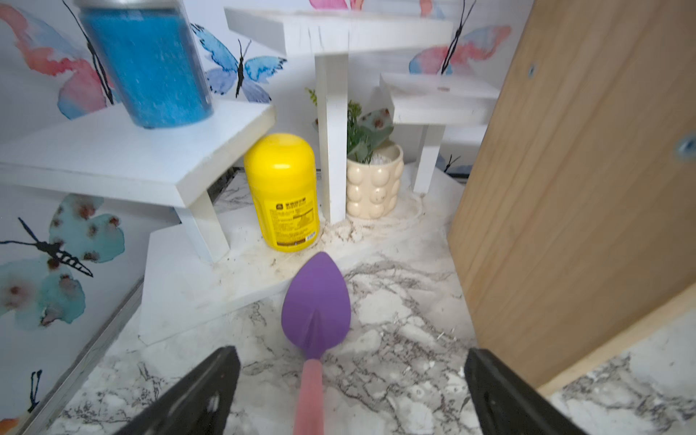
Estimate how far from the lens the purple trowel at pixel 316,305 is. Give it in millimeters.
252

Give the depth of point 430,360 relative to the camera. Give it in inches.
9.1

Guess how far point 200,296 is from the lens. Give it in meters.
0.254

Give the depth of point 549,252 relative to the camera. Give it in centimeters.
16.0

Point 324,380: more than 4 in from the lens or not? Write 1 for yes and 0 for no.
1

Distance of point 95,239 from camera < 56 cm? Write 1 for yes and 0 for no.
1

